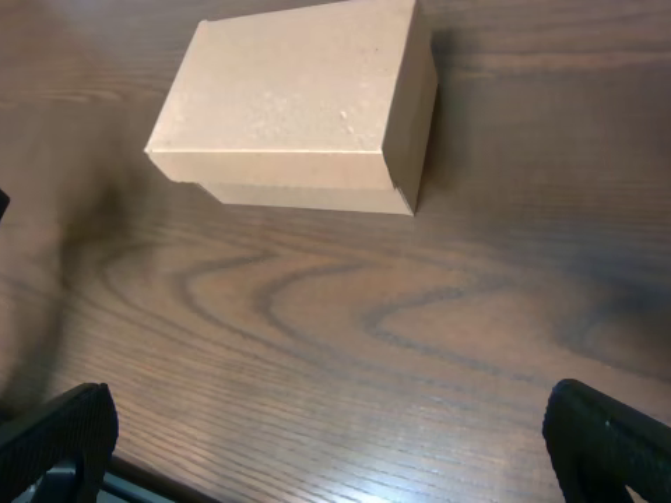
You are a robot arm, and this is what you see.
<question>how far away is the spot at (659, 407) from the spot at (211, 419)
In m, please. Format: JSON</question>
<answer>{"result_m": 0.314}</answer>
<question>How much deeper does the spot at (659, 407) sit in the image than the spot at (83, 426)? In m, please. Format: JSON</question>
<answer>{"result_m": 0.188}</answer>
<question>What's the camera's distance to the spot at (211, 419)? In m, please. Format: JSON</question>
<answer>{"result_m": 0.371}</answer>
